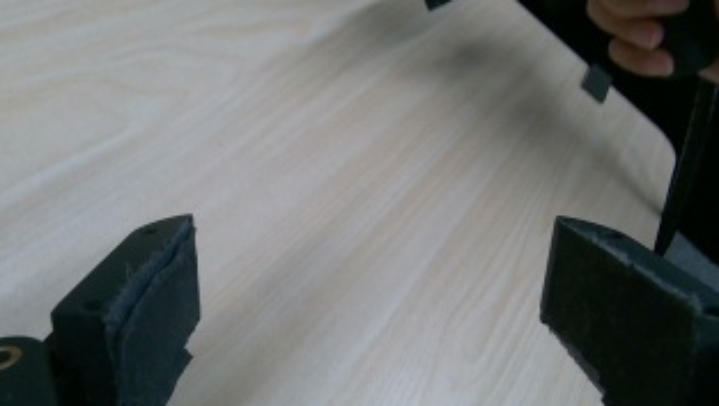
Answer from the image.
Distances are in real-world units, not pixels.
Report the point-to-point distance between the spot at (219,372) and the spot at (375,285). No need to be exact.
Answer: 7 centimeters
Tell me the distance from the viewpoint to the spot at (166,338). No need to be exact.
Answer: 8 centimeters
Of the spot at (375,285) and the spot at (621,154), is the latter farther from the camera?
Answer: yes
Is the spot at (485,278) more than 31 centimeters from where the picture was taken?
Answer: no
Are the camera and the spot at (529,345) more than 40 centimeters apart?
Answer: no
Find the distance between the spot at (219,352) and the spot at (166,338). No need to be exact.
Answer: 8 centimeters
